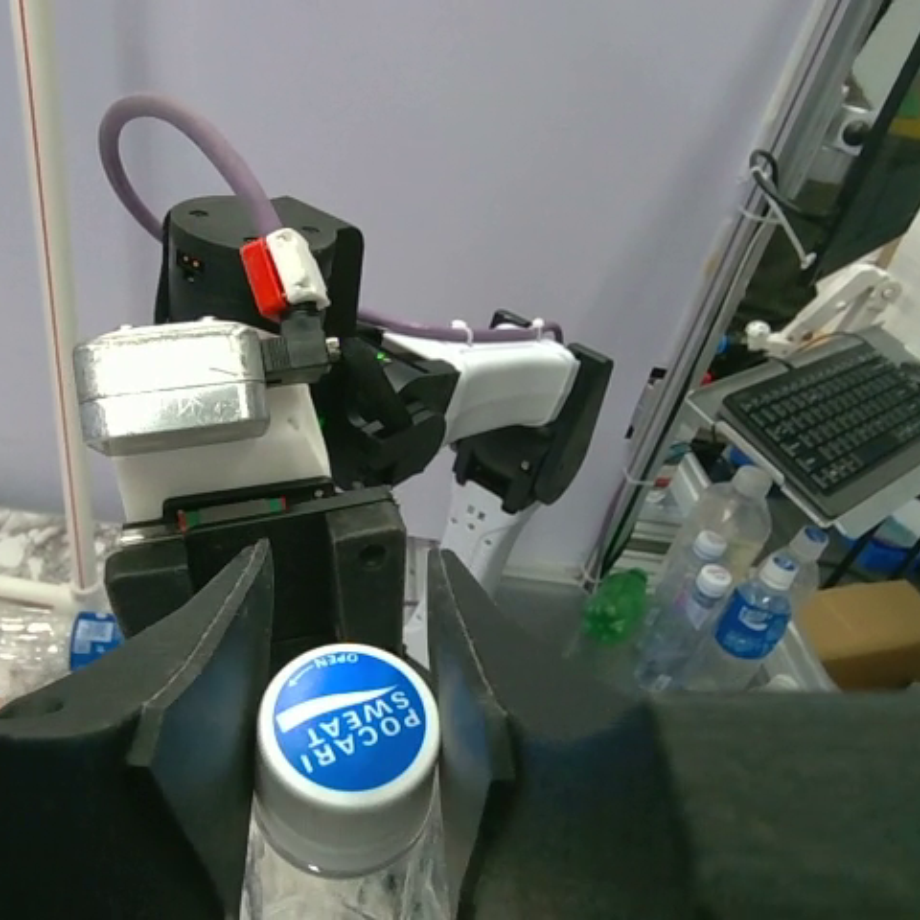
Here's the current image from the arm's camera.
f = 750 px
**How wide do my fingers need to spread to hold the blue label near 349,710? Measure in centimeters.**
2.4

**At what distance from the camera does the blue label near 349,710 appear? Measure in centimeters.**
11.9

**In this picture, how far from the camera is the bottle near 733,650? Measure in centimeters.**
82.9

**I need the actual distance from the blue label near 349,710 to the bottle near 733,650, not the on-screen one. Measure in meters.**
0.828

